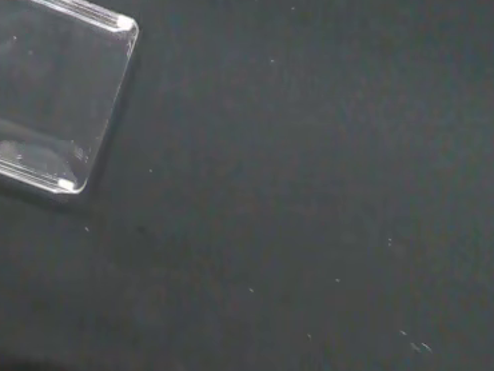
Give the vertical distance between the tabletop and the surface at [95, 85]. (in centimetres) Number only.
0.0

